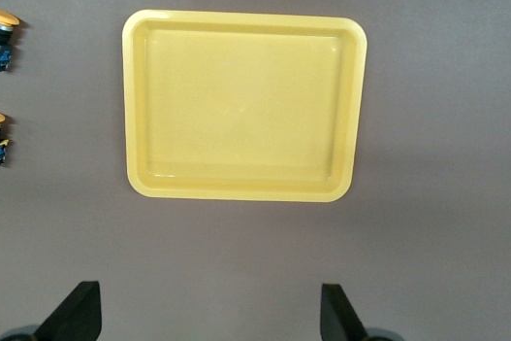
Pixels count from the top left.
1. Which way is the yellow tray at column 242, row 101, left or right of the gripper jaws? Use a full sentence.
The lateral correction needed for the yellow tray at column 242, row 101 is to the right.
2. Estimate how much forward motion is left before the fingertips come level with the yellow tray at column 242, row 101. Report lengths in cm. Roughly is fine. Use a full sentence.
Along the tool axis, the yellow tray at column 242, row 101 sits beyond the tool tip by 41 cm.
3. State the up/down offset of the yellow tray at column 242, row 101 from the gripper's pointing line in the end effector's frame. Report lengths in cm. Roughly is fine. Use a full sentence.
In the wrist view, the vertical jog that puts the tool tip in line with the yellow tray at column 242, row 101 is 9 cm up.
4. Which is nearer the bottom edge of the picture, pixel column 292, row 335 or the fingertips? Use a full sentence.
Pixel column 292, row 335 is closer to the bottom edge than the fingertips.
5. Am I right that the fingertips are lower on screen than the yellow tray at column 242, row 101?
Yes.
